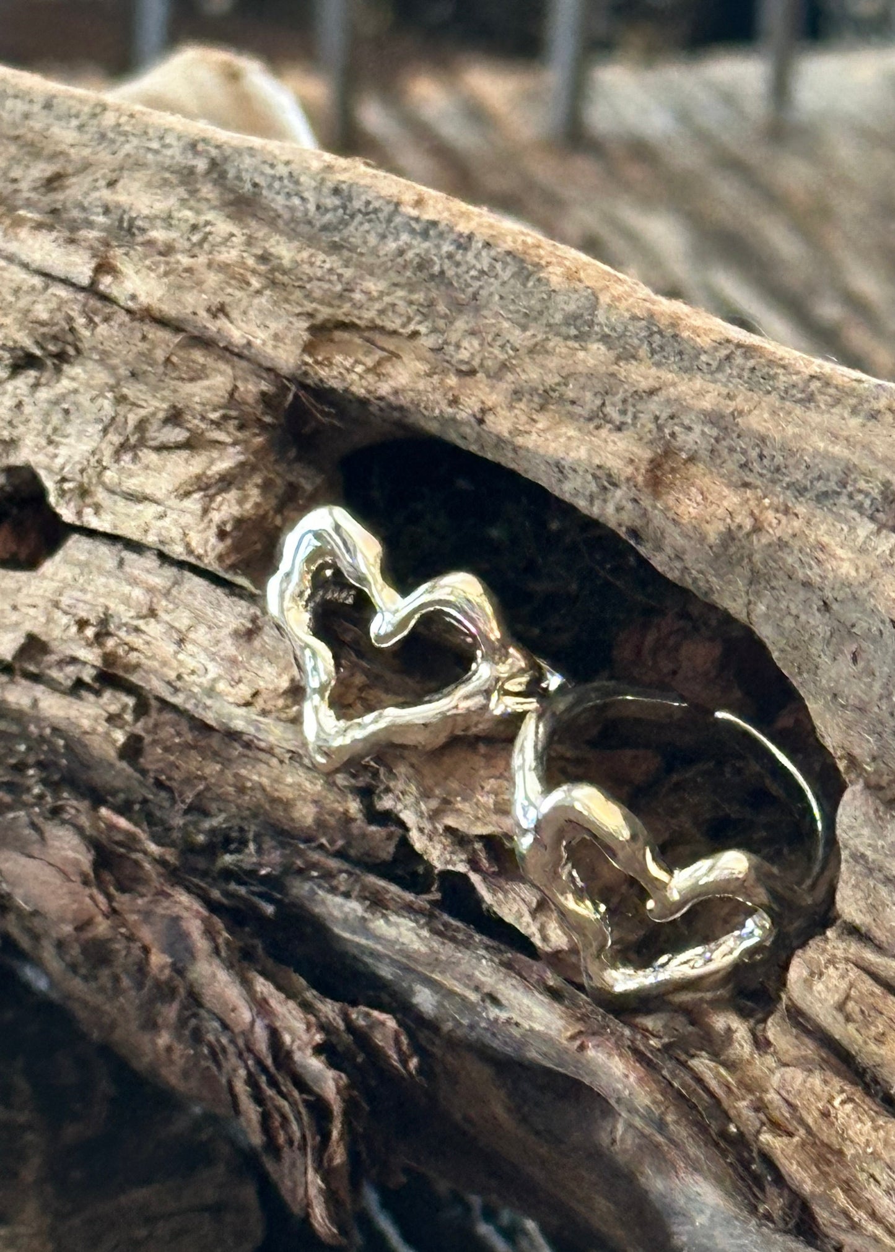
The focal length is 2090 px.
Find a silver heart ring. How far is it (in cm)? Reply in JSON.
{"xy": [637, 847], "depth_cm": 12.7}
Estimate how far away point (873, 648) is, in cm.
12.2
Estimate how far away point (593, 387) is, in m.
0.129
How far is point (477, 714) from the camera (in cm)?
13.2
